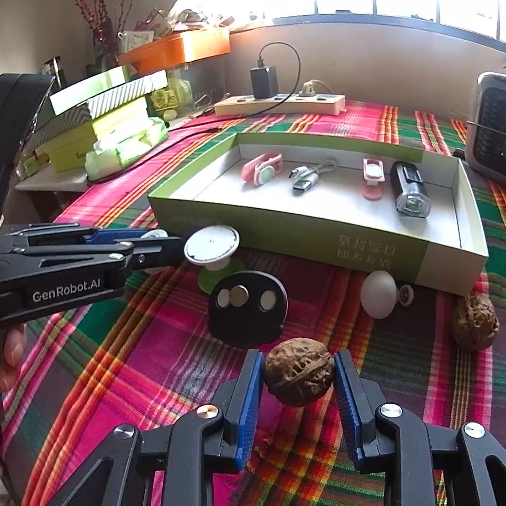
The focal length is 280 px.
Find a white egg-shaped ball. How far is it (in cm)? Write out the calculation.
Location: (379, 287)
Edge pixels: (378, 271), (378, 318)
Apparent span = 318 - 271 = 47 px
Actual span ≈ 2.5 cm
Distance from the camera = focal length * actual span / apparent span = 280 * 2.5 / 47 = 14.9 cm
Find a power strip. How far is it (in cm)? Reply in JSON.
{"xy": [321, 103], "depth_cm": 40.9}
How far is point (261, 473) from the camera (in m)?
0.104
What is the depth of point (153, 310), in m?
0.168
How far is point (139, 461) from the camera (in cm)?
6.0
